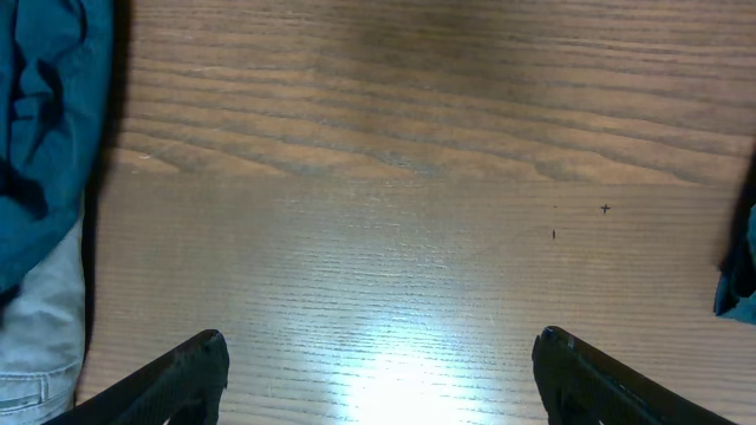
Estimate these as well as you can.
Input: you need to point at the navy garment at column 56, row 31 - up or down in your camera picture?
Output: up
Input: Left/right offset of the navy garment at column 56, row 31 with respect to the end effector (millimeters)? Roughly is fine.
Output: 193 to the left
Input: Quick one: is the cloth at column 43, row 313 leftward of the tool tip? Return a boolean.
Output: True
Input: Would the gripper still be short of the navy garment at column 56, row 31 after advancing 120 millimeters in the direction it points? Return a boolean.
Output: True
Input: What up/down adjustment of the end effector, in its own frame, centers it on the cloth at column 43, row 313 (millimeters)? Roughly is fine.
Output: 91 down
